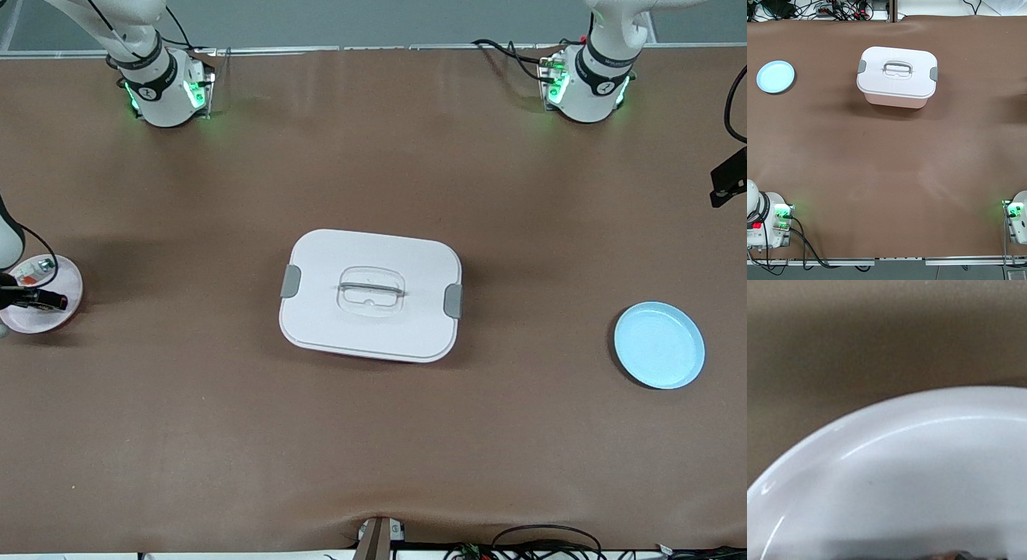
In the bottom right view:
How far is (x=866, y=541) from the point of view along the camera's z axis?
0.550 ft

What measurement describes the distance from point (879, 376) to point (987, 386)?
0.110 ft

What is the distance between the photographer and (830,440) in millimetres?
152

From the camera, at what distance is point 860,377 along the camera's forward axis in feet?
0.52

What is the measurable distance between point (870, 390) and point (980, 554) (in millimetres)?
64

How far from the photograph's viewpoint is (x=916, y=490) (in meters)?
0.16

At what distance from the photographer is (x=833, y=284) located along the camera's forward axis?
6.04 inches

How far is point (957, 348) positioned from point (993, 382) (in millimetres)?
15

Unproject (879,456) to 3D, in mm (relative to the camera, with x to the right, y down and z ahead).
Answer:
(-2, 11, 158)

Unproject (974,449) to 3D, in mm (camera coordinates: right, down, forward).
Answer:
(26, 9, 152)

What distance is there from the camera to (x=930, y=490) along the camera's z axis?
160mm

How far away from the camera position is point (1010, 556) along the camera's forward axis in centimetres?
16.2

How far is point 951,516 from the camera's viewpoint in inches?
6.36

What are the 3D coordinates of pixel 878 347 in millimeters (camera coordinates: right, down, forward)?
(-2, -22, 157)

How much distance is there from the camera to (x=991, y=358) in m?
0.15

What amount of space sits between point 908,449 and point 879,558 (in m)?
0.04

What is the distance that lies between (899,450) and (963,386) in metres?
0.03

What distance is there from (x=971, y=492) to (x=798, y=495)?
0.05 metres
